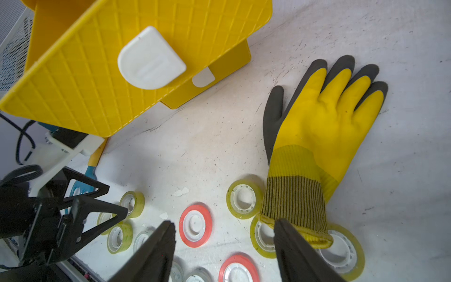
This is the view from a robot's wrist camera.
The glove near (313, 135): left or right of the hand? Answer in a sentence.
Horizontally, the glove near (313, 135) is offset from the gripper to the right.
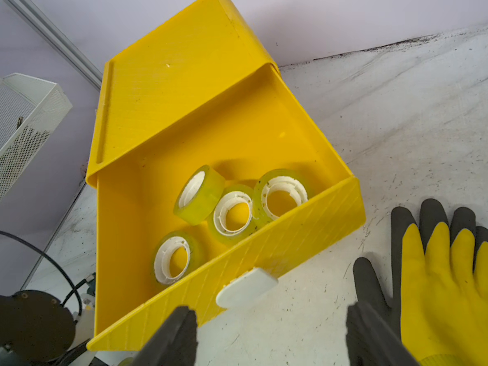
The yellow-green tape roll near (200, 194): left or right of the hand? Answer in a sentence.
Horizontally, the yellow-green tape roll near (200, 194) is offset from the gripper to the left.
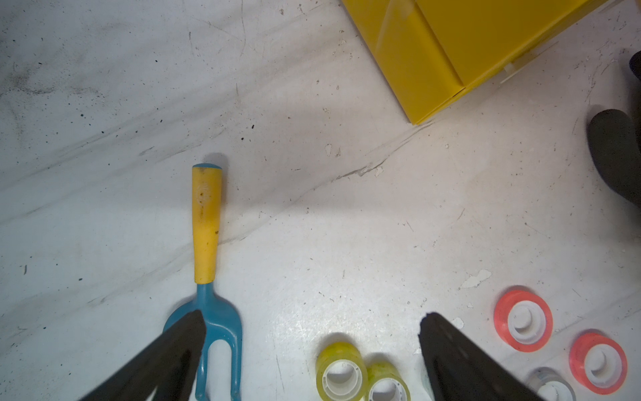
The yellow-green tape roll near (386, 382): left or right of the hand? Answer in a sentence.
Horizontally, the yellow-green tape roll near (386, 382) is offset from the gripper to the right.
